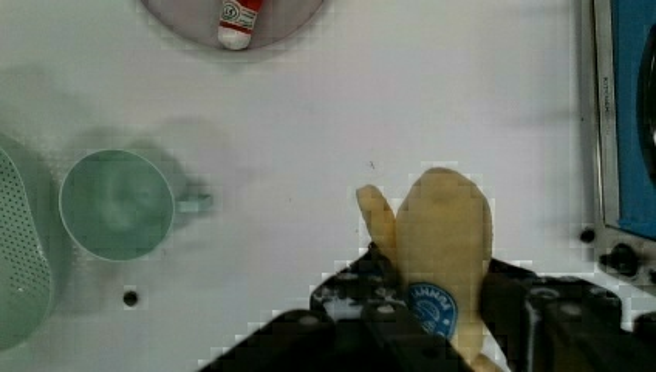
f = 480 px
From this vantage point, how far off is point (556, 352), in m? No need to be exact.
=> 0.11 metres
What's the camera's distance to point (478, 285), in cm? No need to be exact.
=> 15 centimetres
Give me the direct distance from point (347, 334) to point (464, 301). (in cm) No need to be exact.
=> 5 centimetres
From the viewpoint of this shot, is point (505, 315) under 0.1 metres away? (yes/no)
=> no
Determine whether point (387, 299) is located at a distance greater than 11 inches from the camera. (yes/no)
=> no
